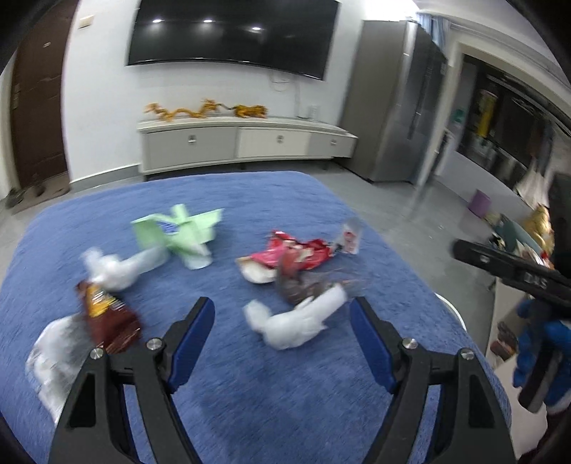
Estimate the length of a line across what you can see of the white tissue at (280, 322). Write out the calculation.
Physical size: about 6.7 cm
Opposite edges: (250, 328), (334, 312)
Size in pixels = sqrt((334 - 250)^2 + (328 - 312)^2) = 86 px
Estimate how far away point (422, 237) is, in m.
1.339
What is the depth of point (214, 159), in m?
1.303
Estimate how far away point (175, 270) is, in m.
0.203
